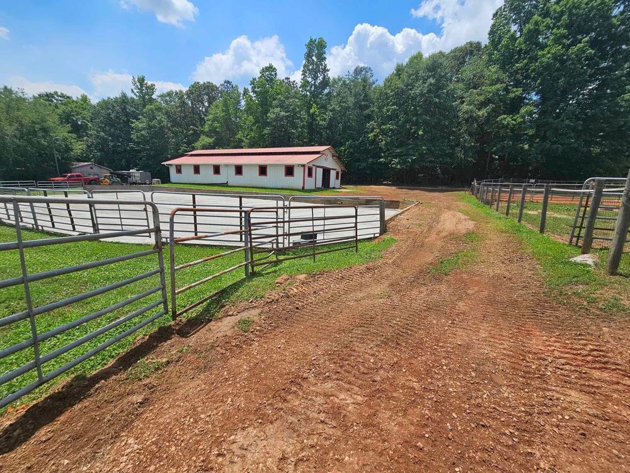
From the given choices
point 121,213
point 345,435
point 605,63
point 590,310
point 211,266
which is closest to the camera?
point 345,435

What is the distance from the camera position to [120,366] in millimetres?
2939

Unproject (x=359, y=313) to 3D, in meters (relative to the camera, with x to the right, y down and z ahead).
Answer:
(0.65, 1.13, 4.05)

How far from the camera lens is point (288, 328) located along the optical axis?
3.71 meters

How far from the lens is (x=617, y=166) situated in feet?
97.6

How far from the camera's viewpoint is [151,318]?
365cm

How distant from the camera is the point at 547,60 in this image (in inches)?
1073

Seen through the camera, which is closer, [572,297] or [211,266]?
[572,297]

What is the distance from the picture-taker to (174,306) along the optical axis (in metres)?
3.88

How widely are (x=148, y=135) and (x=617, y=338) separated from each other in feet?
198

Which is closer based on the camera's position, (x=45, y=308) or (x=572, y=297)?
(x=45, y=308)

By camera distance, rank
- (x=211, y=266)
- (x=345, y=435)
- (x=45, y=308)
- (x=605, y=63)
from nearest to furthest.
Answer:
1. (x=345, y=435)
2. (x=45, y=308)
3. (x=211, y=266)
4. (x=605, y=63)

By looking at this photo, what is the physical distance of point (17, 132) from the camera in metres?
34.8

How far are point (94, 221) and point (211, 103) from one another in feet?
214

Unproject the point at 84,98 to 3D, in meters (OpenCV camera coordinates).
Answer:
(-57.93, -34.53, 69.50)

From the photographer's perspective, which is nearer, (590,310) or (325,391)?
(325,391)

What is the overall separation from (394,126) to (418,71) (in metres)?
6.55

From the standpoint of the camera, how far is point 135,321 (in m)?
3.76

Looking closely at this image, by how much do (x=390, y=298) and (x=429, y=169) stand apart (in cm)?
3726

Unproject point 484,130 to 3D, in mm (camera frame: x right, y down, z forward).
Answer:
(20148, -12523, 32875)

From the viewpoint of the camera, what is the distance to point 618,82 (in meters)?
27.0

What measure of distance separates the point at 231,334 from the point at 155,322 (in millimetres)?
1123

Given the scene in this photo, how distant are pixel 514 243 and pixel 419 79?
3201cm
